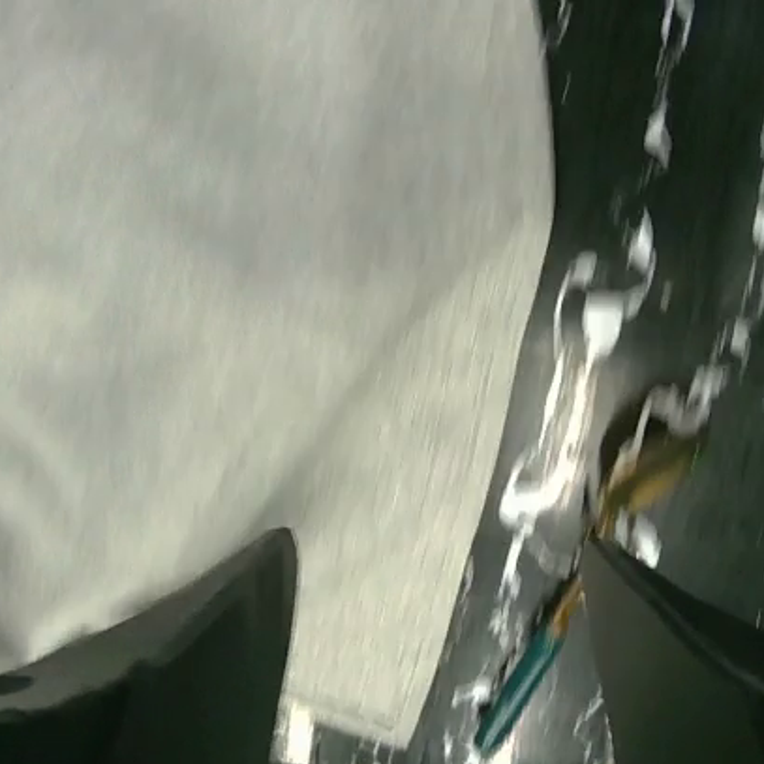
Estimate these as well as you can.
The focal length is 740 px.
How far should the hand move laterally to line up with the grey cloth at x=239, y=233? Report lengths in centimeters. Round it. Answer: 7 centimeters left
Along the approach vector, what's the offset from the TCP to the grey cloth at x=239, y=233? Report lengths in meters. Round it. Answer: approximately 0.14 meters
